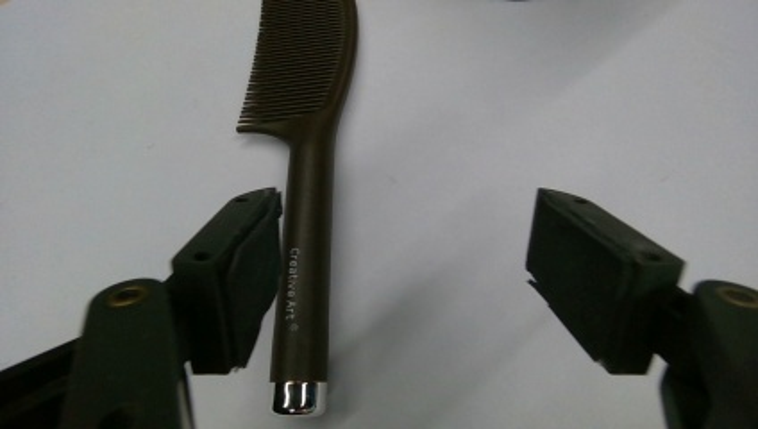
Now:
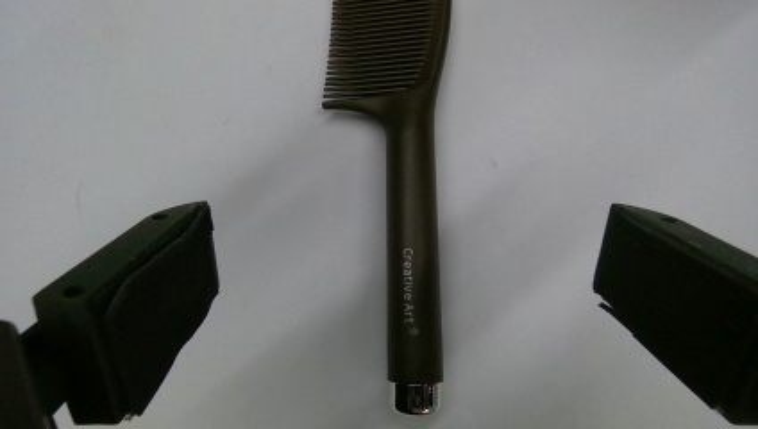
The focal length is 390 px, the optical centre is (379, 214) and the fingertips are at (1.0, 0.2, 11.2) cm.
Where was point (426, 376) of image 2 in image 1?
[305, 373]
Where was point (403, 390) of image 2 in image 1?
[281, 389]
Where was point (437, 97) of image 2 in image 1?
[341, 120]
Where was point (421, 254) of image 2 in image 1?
[310, 255]
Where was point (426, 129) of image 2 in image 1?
[326, 145]
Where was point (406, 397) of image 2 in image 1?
[284, 397]
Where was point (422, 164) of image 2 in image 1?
[318, 175]
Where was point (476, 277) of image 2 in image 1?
[371, 282]
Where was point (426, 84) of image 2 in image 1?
[329, 108]
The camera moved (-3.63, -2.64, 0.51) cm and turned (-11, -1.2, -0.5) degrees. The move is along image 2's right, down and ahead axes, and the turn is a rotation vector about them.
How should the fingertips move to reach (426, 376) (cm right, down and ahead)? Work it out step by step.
Match in image 1: (305, 373)
Lens distortion: small
Corrected for the turn = (305, 373) rotated by (11, 1.2, 0.5) degrees = (316, 290)
Parallax in x = 316 - 426 = -110 px
Pixels from centre = 316 - 379 = -63 px
Depth = (focal length * move right - pixels from centre * move ahead) / parallax = (390 * (-3.63) - (-63) * 0.51) / (-110) = (-1415.7 - (-32.13)) / (-110) = -1383.57 / (-110) = 12.6 cm
Right of the camera = (x - centre x) * depth / focal length = (426 - 379) * 12.6 / 390 = 1.5 cm
Down from the camera = (y - centre y) * depth / focal length = (376 - 214) * 12.6 / 390 = 5.2 cm
From the fingertips = (right, down, depth) - fingertips = (1.5, 5.2, 12.6) - (1.0, 0.2, 11.2) = (0.5, 5.0, 1.4) cm
If I closed now, would that point be between the fingertips? no
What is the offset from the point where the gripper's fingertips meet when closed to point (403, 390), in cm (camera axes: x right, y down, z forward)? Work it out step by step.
Match in image 1: (281, 389)
Lens distortion: small
Corrected for the turn = (281, 389) rotated by (11, 1.2, 0.5) degrees = (294, 304)
Parallax in x = 294 - 403 = -109 px
Pixels from centre = 294 - 379 = -85 px
Depth = (focal length * move right - pixels from centre * move ahead) / parallax = (390 * (-3.63) - (-85) * 0.51) / (-109) = (-1415.7 - (-43.35)) / (-109) = -1372.35 / (-109) = 12.6 cm
Right of the camera = (x - centre x) * depth / focal length = (403 - 379) * 12.6 / 390 = 0.8 cm
Down from the camera = (y - centre y) * depth / focal length = (390 - 214) * 12.6 / 390 = 5.7 cm
From the fingertips = (right, down, depth) - fingertips = (0.8, 5.7, 12.6) - (1.0, 0.2, 11.2) = (-0.2, 5.5, 1.4) cm
If I closed now, would that point be between the fingertips? no
